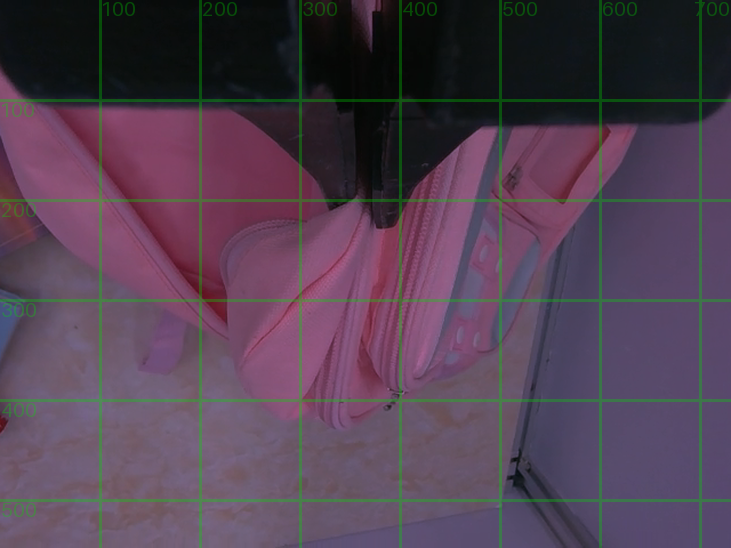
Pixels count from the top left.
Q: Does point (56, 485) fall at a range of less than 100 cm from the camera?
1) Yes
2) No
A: 1)
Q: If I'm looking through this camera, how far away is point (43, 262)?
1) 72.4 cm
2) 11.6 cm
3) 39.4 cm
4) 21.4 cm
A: 3)
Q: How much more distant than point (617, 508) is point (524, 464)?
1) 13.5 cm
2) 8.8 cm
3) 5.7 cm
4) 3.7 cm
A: 1)
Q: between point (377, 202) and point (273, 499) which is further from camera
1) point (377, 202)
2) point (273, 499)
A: 2)
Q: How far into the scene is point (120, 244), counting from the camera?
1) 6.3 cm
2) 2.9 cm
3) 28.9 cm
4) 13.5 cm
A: 3)
